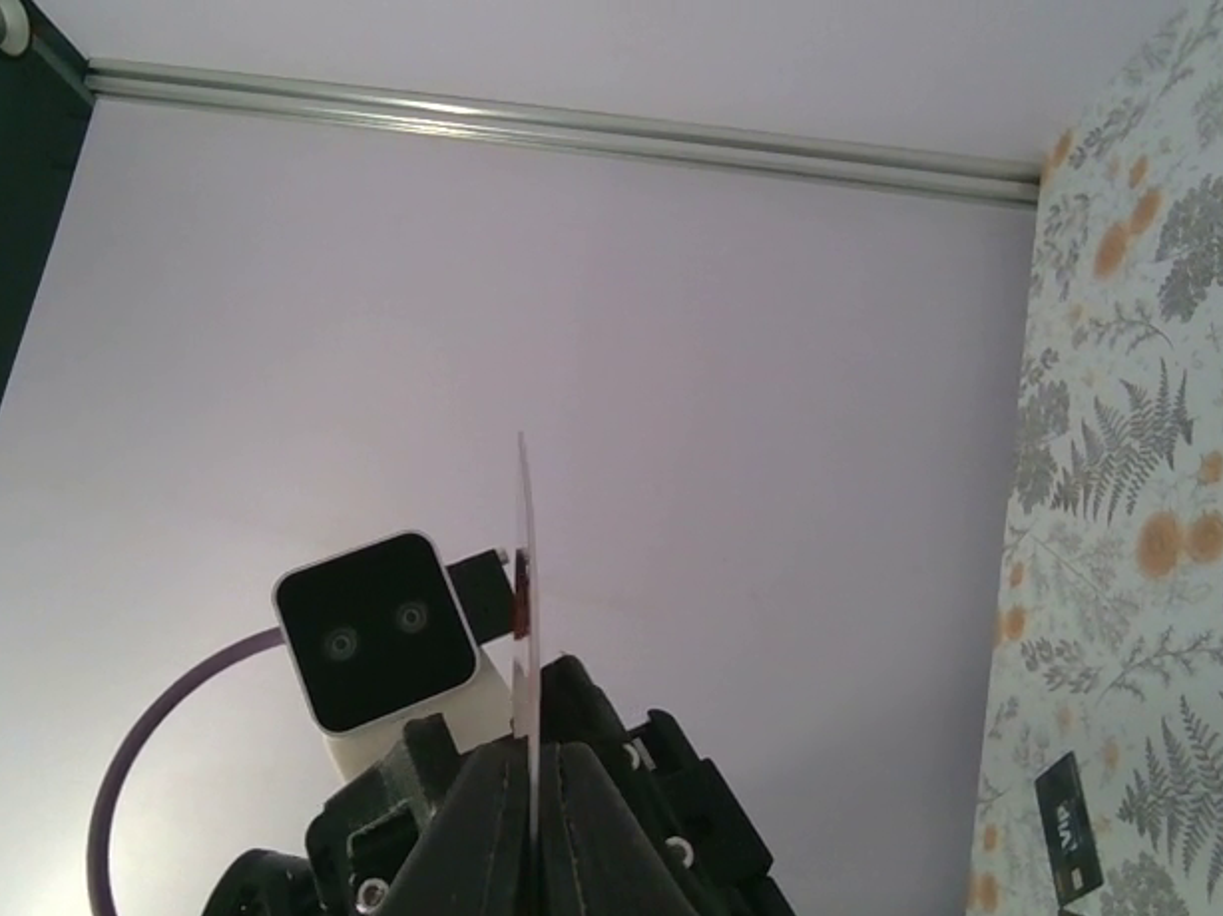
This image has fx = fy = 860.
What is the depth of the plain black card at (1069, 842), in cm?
52.5
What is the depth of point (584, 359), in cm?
80.5
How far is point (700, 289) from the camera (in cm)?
80.7
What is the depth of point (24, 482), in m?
0.826
